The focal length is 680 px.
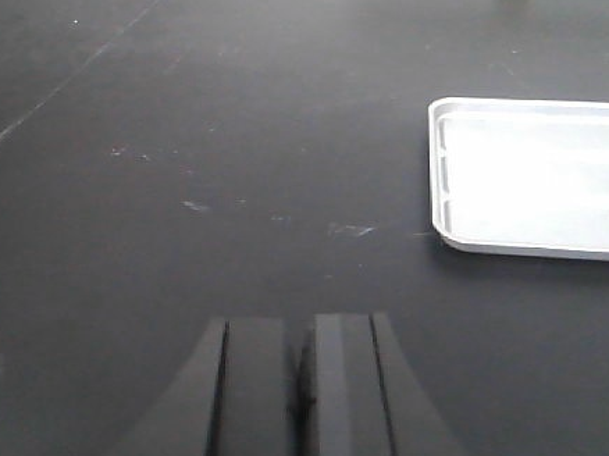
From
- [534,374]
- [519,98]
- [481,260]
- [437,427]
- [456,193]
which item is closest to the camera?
[437,427]

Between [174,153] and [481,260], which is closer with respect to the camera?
[481,260]

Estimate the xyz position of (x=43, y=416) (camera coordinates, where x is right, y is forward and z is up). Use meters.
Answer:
(-0.107, 0.287, -0.077)

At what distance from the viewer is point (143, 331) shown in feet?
1.05

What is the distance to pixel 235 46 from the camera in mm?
575

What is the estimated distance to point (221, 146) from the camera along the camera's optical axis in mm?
447

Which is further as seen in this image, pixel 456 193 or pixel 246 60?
pixel 246 60

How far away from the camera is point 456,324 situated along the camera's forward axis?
0.32 m

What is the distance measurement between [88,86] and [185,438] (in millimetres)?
482

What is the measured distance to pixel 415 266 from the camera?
1.149 ft

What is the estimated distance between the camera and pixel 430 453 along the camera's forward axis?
8.2 centimetres

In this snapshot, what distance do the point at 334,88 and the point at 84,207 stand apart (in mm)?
209

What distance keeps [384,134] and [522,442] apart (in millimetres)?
235

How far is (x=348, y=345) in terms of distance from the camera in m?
0.10

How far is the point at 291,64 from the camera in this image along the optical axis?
1.781 ft

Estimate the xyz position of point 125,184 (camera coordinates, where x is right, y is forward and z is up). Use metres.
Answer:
(-0.109, 0.416, 0.027)

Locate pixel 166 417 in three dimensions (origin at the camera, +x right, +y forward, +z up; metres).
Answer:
(-0.017, 0.088, -0.024)

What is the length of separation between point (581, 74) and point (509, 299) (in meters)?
0.26

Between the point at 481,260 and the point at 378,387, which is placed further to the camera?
the point at 481,260

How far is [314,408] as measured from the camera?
92mm

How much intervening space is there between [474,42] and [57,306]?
400 mm

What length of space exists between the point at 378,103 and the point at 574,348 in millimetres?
238

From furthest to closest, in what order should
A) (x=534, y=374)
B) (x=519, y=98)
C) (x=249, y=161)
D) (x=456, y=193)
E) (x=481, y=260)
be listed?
(x=519, y=98) > (x=249, y=161) > (x=456, y=193) > (x=481, y=260) > (x=534, y=374)
